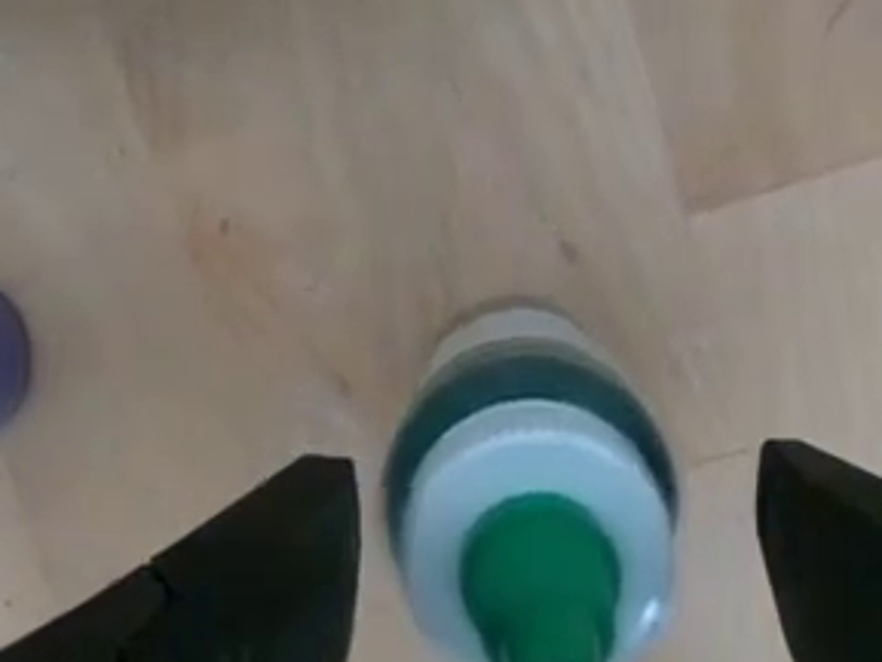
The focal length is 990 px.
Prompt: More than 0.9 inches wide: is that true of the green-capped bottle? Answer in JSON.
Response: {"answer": true}

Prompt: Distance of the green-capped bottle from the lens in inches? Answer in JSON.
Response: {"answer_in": 3.4}

